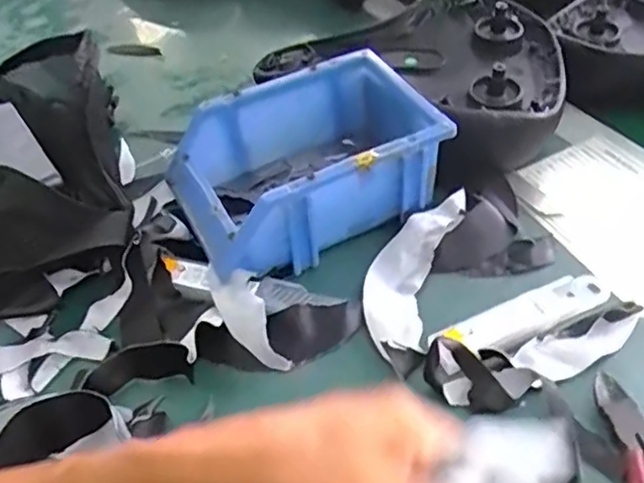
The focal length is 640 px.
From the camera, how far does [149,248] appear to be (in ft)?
1.466

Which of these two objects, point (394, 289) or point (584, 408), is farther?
point (394, 289)

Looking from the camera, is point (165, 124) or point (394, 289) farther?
point (165, 124)

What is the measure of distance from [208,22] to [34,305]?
1.435 feet

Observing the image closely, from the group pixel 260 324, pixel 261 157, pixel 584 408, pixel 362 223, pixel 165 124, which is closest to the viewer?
pixel 584 408

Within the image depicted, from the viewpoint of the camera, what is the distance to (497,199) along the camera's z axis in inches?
18.35

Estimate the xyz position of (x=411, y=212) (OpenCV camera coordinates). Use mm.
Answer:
(64, -21, 458)

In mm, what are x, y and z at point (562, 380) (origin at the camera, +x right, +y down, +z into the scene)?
(141, 82, 374)

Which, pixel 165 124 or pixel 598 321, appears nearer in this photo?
pixel 598 321

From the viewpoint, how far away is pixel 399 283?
1.421 feet

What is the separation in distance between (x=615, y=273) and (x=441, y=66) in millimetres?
223

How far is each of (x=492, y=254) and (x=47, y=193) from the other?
31.4cm

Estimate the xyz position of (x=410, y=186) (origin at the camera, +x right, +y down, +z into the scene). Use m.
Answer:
(0.062, -0.039, 0.446)

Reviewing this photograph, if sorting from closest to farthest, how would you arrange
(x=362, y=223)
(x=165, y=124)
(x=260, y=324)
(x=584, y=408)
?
(x=584, y=408)
(x=260, y=324)
(x=362, y=223)
(x=165, y=124)

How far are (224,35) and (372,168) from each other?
405 millimetres

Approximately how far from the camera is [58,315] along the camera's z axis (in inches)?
16.94

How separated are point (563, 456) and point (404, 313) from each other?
168 mm

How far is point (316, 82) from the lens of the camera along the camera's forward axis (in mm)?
491

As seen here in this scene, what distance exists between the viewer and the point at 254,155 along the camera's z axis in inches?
19.79

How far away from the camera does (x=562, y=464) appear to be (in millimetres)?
255

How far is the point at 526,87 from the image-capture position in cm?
51.9

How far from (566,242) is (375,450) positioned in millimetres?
268

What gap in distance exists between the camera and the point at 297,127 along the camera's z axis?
0.508 meters
